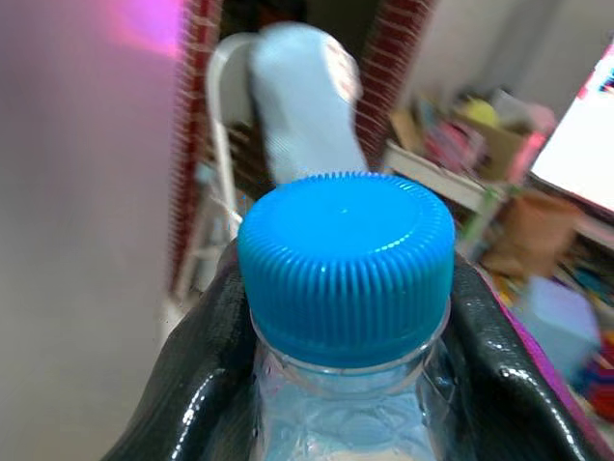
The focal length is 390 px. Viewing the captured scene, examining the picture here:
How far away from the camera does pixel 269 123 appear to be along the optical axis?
849mm

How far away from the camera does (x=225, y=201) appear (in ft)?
2.802

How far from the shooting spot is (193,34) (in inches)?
31.38

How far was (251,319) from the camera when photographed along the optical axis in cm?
6.5

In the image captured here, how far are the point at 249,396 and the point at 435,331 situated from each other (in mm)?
32

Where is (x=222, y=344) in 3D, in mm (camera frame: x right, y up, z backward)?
(-13, -18, -61)

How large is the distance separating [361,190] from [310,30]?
965 mm

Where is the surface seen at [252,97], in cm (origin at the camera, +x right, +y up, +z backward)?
(-12.0, 29.4, -85.4)

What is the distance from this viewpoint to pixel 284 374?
64mm

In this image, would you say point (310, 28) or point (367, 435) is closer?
point (367, 435)

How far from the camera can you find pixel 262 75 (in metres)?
0.830

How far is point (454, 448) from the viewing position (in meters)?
0.070

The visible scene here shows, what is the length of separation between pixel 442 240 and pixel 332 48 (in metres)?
1.000

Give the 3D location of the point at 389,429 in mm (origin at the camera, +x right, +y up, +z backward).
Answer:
(14, -34, -68)

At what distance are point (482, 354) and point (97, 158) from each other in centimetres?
33.6

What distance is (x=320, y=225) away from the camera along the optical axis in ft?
0.202

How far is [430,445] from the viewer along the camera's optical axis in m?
0.070

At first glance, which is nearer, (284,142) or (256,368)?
(256,368)
